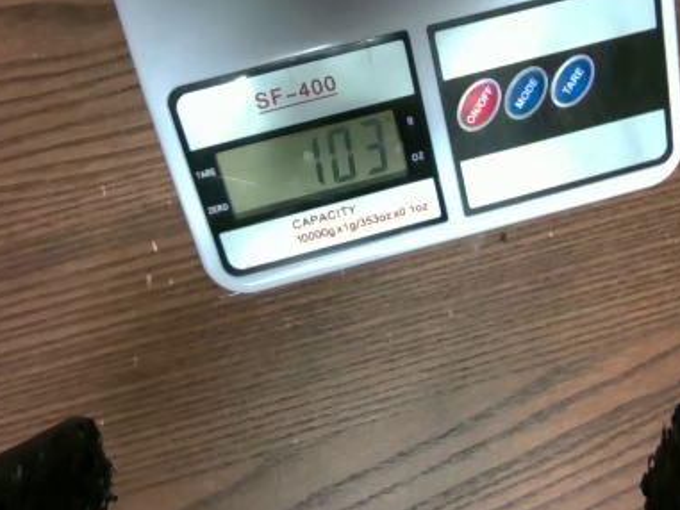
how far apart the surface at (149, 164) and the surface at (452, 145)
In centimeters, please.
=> The 3D distance between the surface at (149, 164) and the surface at (452, 145) comes to 9.3 cm.
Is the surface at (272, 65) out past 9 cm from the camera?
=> Yep
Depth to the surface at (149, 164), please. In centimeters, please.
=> The picture puts the surface at (149, 164) at a depth of 18.4 cm.
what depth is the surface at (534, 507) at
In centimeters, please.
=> From the lens, the surface at (534, 507) is about 20.7 cm away.
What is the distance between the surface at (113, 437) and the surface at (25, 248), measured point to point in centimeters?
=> Measured in 3D, the distance from the surface at (113, 437) to the surface at (25, 248) is 6.8 cm.
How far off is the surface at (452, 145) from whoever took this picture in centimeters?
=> From the viewpoint of this photo, the surface at (452, 145) is 16.7 cm away.
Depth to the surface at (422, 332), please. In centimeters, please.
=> The picture puts the surface at (422, 332) at a depth of 19.5 cm.
